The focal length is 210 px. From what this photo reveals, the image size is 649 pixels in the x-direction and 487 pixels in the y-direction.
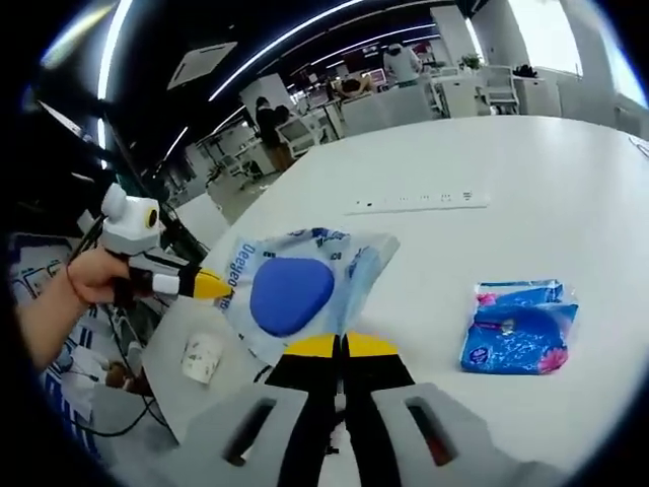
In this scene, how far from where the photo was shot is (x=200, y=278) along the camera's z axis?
20.3 cm

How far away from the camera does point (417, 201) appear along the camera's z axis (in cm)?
38.0

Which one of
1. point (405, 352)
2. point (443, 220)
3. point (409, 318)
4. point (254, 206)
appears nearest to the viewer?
point (405, 352)

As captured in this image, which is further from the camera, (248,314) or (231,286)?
(231,286)

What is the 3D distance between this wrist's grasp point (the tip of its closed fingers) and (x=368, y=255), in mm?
45

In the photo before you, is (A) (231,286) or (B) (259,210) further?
(B) (259,210)

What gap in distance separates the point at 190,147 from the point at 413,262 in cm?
593.4

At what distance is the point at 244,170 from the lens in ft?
13.980

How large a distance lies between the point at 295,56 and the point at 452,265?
19.081ft

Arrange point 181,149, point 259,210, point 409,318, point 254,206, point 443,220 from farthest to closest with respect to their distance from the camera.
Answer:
point 181,149
point 254,206
point 259,210
point 443,220
point 409,318

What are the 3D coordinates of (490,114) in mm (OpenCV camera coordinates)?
(2127, -1685, 1981)

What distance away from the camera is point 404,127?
2.538ft

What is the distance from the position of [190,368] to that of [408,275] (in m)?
0.357

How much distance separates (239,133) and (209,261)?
5319 mm

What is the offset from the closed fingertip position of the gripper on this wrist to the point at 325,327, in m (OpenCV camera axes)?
(-0.018, 0.003, 0.002)

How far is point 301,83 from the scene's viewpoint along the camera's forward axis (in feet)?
9.117

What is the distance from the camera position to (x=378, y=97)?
2.857ft

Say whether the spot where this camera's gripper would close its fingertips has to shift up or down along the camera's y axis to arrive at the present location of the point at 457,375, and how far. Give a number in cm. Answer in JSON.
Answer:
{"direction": "down", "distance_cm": 8.2}

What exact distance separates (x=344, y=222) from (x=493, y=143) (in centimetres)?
47.3

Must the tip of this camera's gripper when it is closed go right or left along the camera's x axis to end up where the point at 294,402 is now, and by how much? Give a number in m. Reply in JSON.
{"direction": "left", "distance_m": 0.023}

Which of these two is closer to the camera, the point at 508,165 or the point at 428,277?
the point at 428,277

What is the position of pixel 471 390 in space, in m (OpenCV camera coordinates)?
(0.130, 0.147, 0.133)

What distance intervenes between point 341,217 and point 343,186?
0.142 meters

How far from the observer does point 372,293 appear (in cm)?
27.6

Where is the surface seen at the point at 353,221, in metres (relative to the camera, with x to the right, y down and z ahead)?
(0.036, -0.030, 0.415)

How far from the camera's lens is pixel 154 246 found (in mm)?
213

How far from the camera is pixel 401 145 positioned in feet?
2.050
